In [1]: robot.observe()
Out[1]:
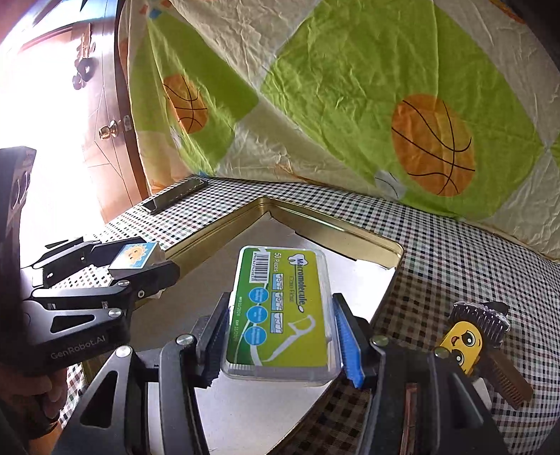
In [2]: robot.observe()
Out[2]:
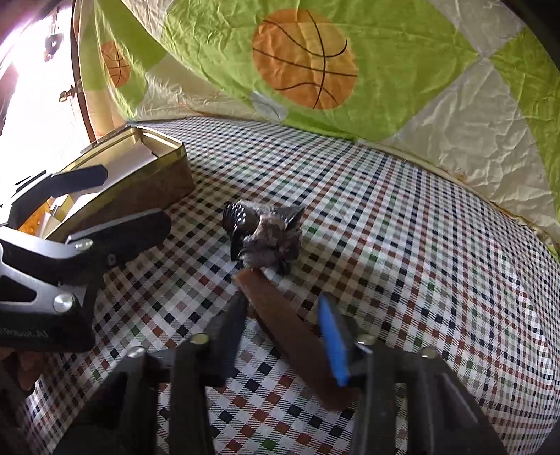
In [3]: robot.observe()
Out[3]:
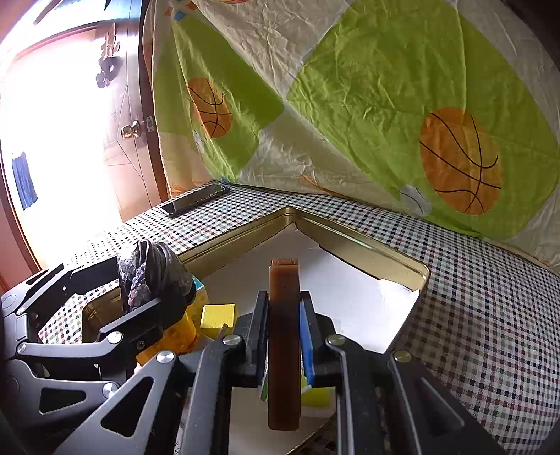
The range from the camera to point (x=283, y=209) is 28 centimeters.
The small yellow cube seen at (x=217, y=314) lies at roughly 16 centimeters from the camera.
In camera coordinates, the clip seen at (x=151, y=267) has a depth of 10 centimeters.
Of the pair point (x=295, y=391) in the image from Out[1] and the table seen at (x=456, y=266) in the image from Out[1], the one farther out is the table seen at (x=456, y=266) in the image from Out[1].
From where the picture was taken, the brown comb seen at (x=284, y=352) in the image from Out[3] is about 9 centimeters away.
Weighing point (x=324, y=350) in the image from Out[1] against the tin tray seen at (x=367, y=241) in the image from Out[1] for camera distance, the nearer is point (x=324, y=350) in the image from Out[1].
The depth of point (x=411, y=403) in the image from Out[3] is 4 centimeters.
